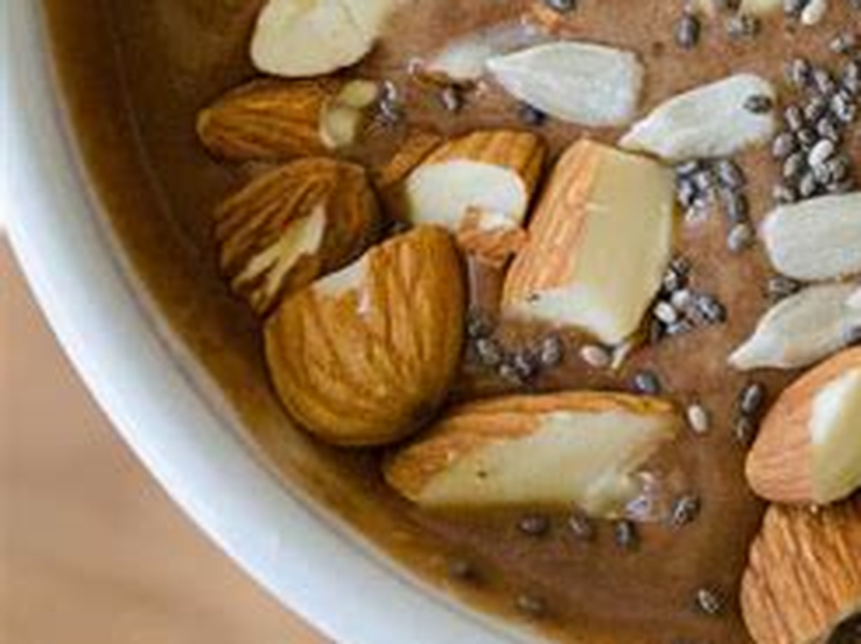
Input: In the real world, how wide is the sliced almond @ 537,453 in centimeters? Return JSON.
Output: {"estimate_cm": 0.8}
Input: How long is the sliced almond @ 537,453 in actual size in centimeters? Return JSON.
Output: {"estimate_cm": 2.0}
